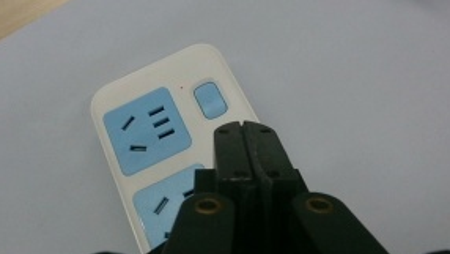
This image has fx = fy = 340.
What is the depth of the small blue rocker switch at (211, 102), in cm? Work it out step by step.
Physical size ≈ 1.8 cm
Edge pixels: (202, 83), (218, 116)
Size in the image = √((218 − 202)² + (116 − 83)²) = 37 px
Depth = focal length × physical size / size in the image = 340 × 1.8 / 37 = 16.5 cm
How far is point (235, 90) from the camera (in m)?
0.162
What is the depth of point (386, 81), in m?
0.189
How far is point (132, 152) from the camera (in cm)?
15.6
